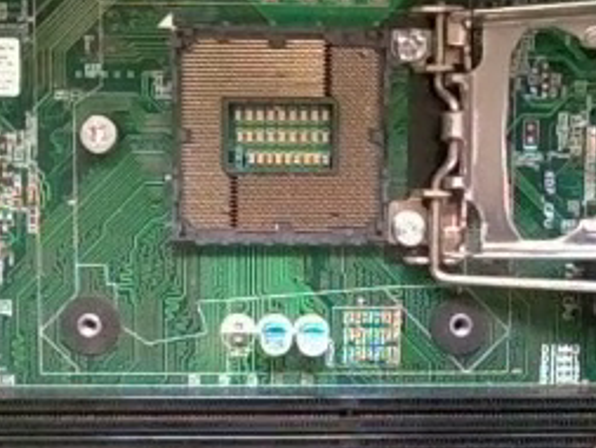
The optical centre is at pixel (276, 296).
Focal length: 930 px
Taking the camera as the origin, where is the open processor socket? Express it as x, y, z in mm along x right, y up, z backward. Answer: (0, 32, -185)
